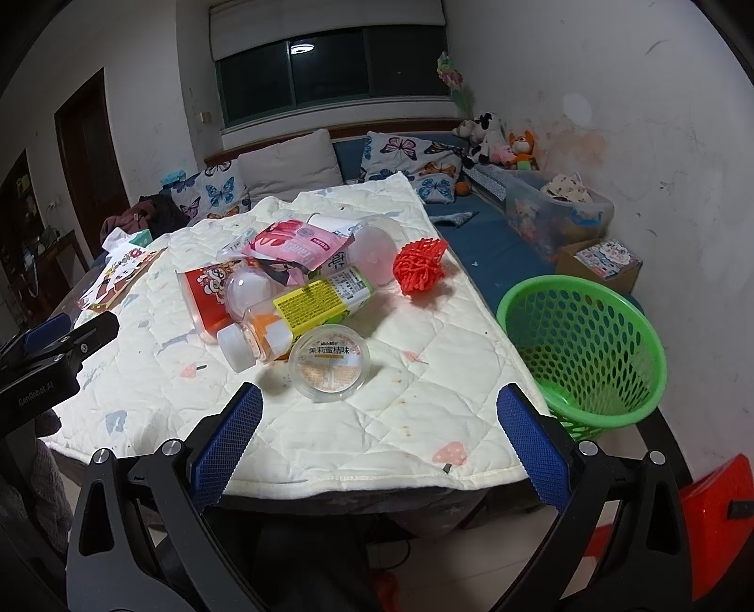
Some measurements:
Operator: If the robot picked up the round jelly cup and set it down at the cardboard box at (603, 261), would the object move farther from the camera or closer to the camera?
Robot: farther
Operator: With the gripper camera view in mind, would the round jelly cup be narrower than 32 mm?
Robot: No
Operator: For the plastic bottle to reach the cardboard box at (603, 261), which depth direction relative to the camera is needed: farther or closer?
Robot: farther
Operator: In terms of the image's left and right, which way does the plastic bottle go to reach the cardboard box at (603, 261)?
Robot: right
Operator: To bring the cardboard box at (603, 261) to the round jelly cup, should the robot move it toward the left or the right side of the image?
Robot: left
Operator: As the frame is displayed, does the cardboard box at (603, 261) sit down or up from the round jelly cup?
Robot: up
